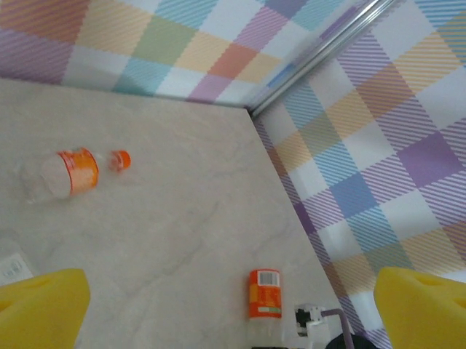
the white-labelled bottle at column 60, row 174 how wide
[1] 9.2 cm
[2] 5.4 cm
2
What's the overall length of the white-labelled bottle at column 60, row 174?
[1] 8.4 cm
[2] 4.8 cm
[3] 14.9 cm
3
